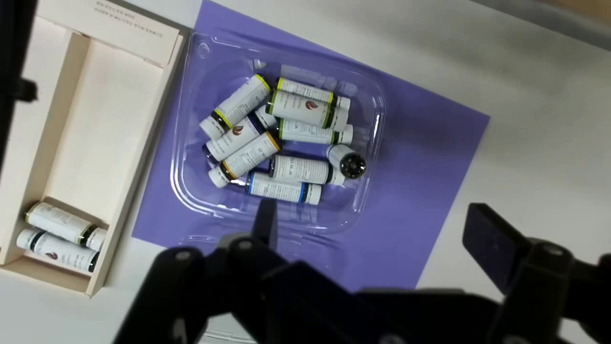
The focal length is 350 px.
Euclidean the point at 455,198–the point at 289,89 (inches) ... 8.9
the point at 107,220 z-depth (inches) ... 14.6
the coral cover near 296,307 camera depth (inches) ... not in the image
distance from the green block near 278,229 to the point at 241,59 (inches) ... not in the image
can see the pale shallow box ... 1
